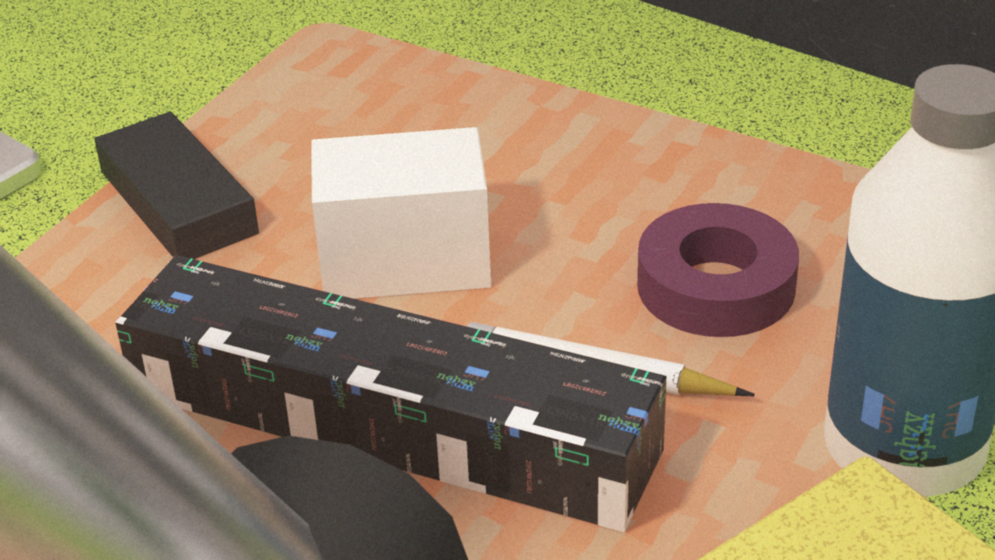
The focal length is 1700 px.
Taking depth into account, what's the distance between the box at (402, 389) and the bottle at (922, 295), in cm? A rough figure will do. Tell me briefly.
18 cm or so.
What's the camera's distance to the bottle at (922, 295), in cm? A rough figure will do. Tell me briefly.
That's 56 cm.
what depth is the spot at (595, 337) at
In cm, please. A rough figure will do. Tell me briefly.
It's roughly 69 cm from the lens.
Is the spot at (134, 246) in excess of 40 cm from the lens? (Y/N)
Y.
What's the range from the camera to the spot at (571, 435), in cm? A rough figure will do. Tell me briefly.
I'd say 59 cm.
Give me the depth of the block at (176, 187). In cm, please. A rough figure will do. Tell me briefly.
74 cm.
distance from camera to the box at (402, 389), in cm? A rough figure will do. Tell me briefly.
Depth: 61 cm.
